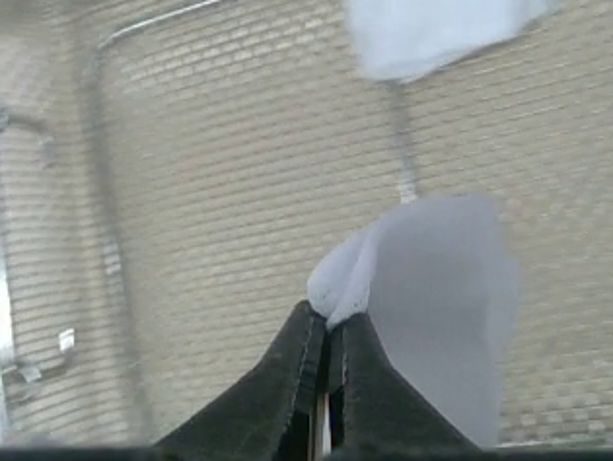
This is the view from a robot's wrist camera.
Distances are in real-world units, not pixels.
The Euclidean distance from the point at <329, 372> to the point at <368, 164> measures 8.6 inches.
The point at <329, 372> and the point at <575, 212> differ in depth, and the closer of them is the point at <329, 372>.
From the lens, the point at <71, 372> is about 13.9 inches away.
